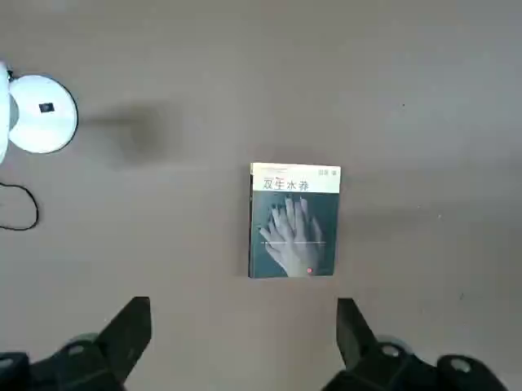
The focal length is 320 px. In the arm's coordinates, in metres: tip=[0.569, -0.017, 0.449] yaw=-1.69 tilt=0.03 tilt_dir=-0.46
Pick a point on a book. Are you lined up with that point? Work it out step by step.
Book: at (294, 197)
Going straight down, the gripper lands at: (259, 205)
Error right in the image ≈ 0.064 m
Error up in the image ≈ 0.012 m
Image right, in the arm's axes = (cos(yaw), sin(yaw)) = (cos(-1.69), sin(-1.69)) = (-0.119, -0.993)
Image up, in the arm's axes = (-sin(yaw), cos(yaw)) = (0.993, -0.119)
Move = error right × image right + error up × image up = 0.064 × (-0.119, -0.993) + 0.012 × (0.993, -0.119) = (0.004, -0.065) m
Goal = tip + move = (0.569, -0.017) + (0.004, -0.065) = (0.573, -0.082) m
Distance to move = √(0.004² + (-0.065)²) = 0.065 m
Lined up (within 0.02 m)? 0.065 ≥ 0.02, so no
